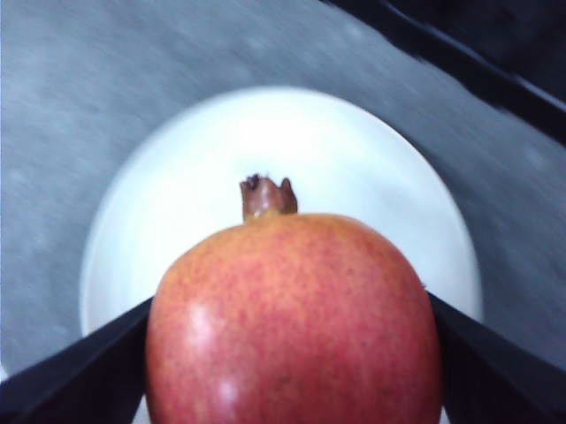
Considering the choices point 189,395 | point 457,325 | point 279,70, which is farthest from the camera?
point 279,70

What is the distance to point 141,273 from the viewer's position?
0.232 m

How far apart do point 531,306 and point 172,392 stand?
17.9 centimetres

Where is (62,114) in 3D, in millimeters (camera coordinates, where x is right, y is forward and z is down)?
(-161, 284, -68)

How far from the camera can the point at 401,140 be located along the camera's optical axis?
200 millimetres

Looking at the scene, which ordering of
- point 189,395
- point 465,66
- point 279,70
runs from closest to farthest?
point 189,395
point 465,66
point 279,70

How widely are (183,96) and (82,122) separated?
7.5 cm

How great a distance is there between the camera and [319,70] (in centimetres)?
24.9

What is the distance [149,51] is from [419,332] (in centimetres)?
26.9

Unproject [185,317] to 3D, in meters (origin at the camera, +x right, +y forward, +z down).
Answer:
(-0.021, 0.082, 0.022)

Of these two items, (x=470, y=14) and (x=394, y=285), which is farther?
(x=470, y=14)

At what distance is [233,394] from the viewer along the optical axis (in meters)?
0.072

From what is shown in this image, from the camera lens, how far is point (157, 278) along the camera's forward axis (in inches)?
9.15

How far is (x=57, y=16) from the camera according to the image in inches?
12.08

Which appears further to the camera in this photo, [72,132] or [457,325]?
[72,132]

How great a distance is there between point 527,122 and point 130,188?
0.221m

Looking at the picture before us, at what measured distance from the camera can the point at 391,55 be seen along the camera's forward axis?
0.789 ft

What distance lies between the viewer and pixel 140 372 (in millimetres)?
97

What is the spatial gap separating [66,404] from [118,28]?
0.945ft

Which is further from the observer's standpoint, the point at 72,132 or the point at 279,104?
the point at 72,132

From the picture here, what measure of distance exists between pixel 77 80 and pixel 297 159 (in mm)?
178

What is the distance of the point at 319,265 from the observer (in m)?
0.084

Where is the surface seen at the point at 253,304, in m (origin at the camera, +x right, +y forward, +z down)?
(-0.007, 0.079, 0.018)
